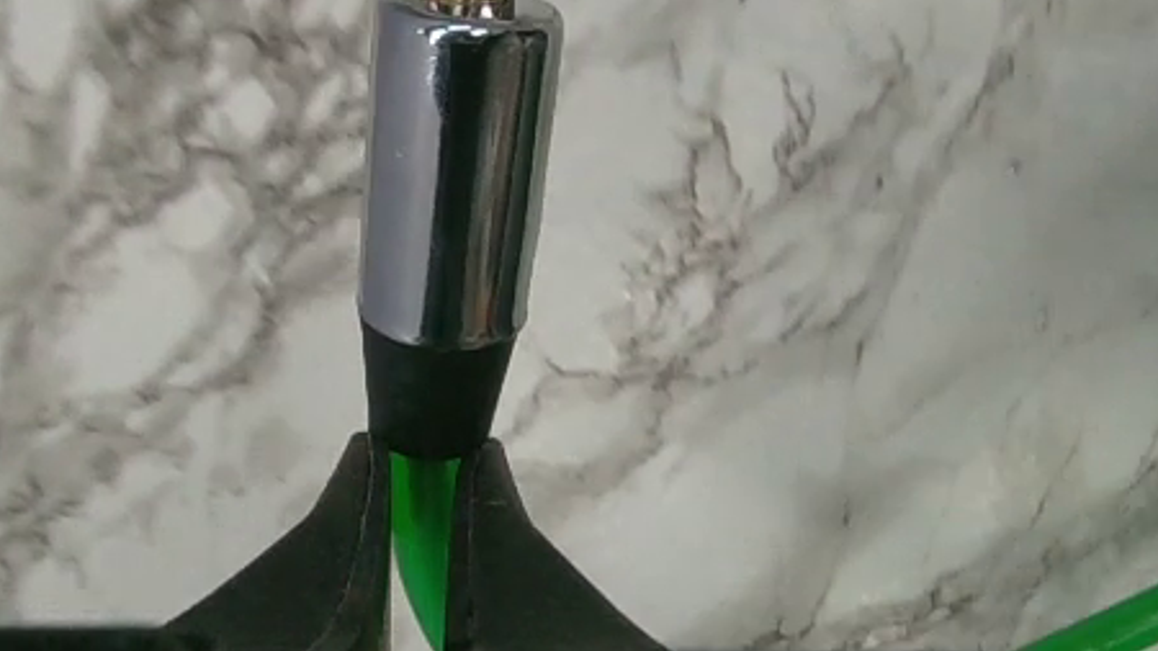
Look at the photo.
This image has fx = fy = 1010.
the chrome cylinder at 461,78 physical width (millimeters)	21
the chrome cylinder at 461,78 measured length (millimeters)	40
